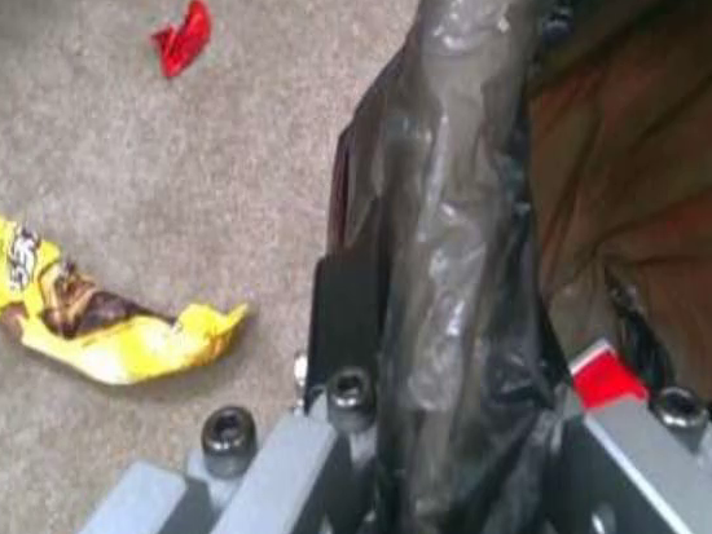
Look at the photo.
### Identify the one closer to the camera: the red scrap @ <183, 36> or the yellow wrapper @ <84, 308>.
The yellow wrapper

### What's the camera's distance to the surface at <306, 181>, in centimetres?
About 54.1 centimetres

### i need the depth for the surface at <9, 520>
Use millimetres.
About 382 millimetres

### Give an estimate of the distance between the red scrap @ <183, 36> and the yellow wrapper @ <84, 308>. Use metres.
About 0.281 metres

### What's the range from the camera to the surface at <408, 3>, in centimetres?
About 68.2 centimetres

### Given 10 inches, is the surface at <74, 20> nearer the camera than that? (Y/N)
N

